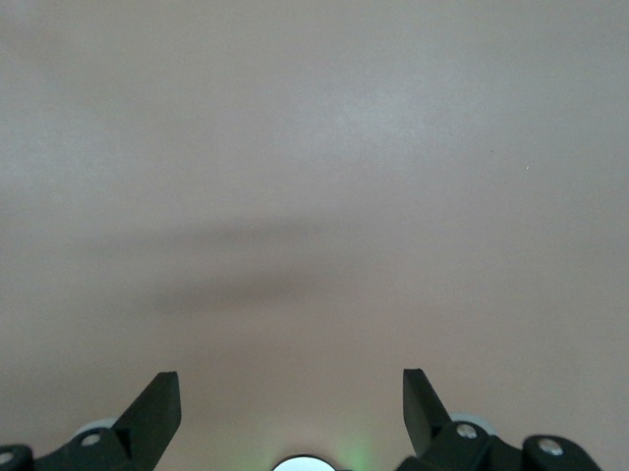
quick q: pixel 241,157 under 0.4 m from the cam? no
Estimate the camera's range to pixel 31,287. Answer in m. 0.668
So is pixel 15,366 further from the camera than 0.3 m, would you say? yes
Give me the depth of pixel 537,350. Answer in m. 0.669
What's the range from the camera to pixel 540,146, in m? 0.604
What's the camera's distance to pixel 41,83, in m? 0.603
I'm wondering how far pixel 537,350 is from pixel 31,287. Answer in m. 0.903
